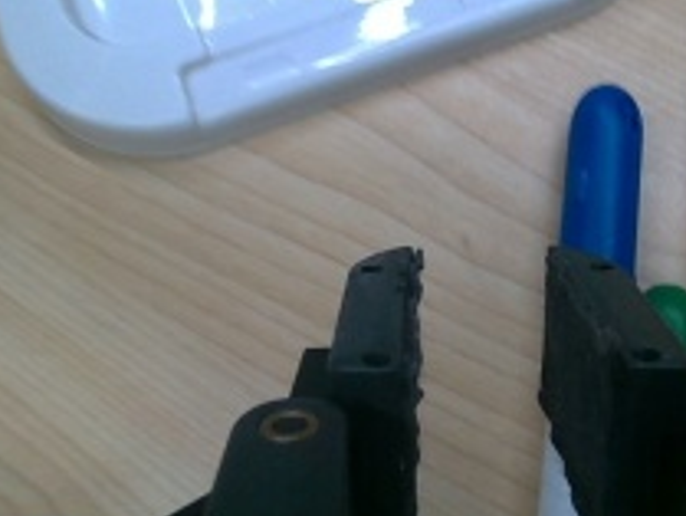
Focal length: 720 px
### Measured from the camera, is the spot at pixel (671, 405) farther than the spot at pixel (44, 389)? Format: JSON
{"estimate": false}

### Find the depth of the spot at pixel (47, 208). (in centimeters) Format: JSON
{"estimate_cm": 17.8}

### What's the distance between the spot at pixel (14, 277) and the spot at pixel (47, 208) in centimeters? Format: JSON
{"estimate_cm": 1.8}

### Find the depth of the spot at pixel (4, 412). (in centimeters) Format: JSON
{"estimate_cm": 17.0}

### How much distance separates the camera from the spot at pixel (533, 44) in centimeters? Format: JSON
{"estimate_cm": 16.9}

